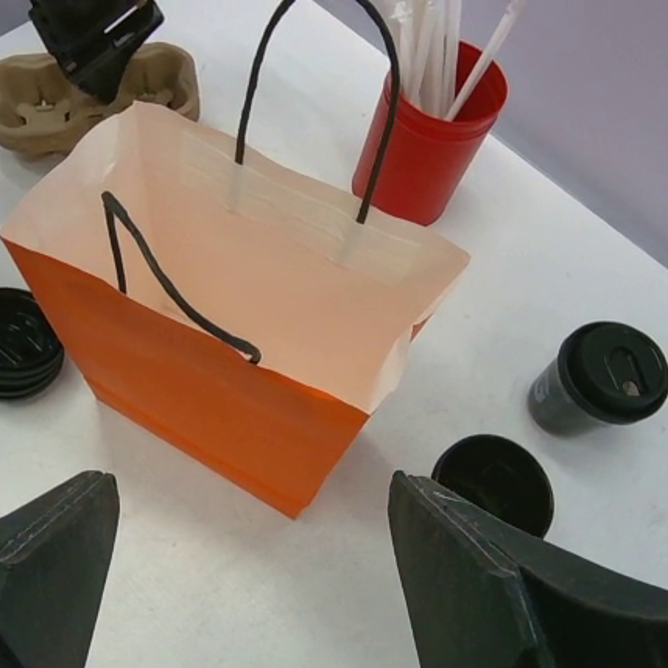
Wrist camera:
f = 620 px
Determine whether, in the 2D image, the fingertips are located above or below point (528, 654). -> The fingertips appear above point (528, 654) in the 2D image.
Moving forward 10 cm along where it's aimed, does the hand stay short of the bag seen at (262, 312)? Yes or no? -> Yes.
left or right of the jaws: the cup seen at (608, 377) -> Confirmed: right.
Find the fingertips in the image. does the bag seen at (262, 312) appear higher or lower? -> In the image, the bag seen at (262, 312) appears higher than the fingertips.
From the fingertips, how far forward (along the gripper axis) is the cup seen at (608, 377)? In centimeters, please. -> Roughly 22.6 cm ahead of the tips.
